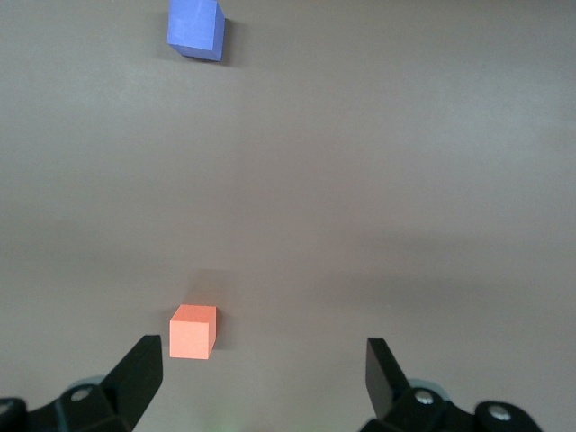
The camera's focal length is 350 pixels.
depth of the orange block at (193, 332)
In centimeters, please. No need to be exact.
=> Around 54 cm.
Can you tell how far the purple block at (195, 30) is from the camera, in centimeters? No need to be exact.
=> Approximately 45 cm.
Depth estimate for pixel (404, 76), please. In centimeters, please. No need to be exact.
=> About 52 cm from the camera.
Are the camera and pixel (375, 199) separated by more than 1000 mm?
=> No
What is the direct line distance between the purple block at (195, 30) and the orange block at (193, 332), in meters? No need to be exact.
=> The distance is about 0.43 m.
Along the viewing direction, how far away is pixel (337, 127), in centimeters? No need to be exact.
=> Roughly 53 cm.
